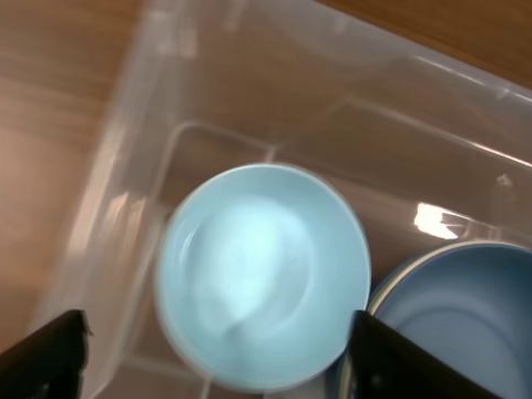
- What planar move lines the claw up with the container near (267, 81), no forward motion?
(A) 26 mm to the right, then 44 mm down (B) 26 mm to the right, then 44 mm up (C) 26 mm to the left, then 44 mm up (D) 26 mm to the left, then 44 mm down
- B
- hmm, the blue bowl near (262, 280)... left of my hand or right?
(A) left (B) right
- B
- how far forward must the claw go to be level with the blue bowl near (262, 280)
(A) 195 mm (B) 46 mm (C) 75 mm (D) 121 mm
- D
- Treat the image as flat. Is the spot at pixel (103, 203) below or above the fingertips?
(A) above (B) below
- A
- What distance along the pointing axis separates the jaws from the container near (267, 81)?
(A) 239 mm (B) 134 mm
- B
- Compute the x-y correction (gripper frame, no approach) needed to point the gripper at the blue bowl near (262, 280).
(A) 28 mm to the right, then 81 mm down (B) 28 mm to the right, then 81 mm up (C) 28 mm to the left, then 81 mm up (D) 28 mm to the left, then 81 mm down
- A
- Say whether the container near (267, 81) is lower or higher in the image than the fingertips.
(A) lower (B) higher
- B
